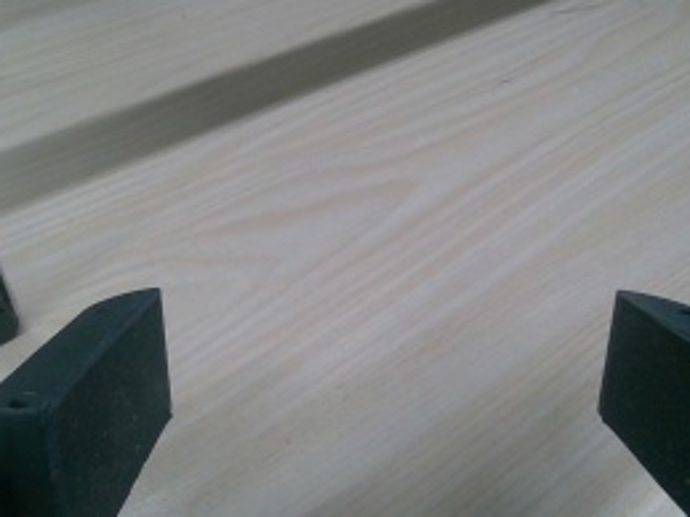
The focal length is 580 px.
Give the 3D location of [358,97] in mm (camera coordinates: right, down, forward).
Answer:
(7, -81, 295)

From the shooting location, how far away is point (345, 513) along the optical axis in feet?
0.478

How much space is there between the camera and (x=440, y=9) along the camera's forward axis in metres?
0.376

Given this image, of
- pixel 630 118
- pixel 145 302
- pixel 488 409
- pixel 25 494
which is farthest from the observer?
pixel 630 118

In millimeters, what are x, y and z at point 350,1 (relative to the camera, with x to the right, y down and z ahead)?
(3, -170, 389)

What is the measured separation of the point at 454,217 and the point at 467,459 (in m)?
0.102

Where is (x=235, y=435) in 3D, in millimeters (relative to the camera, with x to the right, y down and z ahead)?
(-31, 50, 161)

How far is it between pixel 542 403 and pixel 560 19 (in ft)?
0.922

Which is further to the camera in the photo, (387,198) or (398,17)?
(398,17)

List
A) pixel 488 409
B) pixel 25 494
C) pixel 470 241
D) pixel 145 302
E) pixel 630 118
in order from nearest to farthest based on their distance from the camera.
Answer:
pixel 25 494 → pixel 145 302 → pixel 488 409 → pixel 470 241 → pixel 630 118

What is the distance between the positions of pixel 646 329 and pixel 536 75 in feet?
0.827

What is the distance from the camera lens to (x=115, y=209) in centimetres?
23.4

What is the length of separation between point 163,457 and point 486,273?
122 millimetres

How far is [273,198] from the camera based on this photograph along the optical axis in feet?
0.780

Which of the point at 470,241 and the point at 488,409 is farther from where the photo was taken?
the point at 470,241

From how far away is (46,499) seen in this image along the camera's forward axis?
0.209 feet

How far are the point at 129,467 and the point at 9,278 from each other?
15.6cm

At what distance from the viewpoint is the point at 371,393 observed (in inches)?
6.74

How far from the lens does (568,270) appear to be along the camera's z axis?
0.207m

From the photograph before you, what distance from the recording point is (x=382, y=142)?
0.267 meters

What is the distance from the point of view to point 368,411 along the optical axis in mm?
167

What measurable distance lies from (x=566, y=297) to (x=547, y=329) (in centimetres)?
1.7

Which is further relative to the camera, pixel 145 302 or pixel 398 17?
pixel 398 17
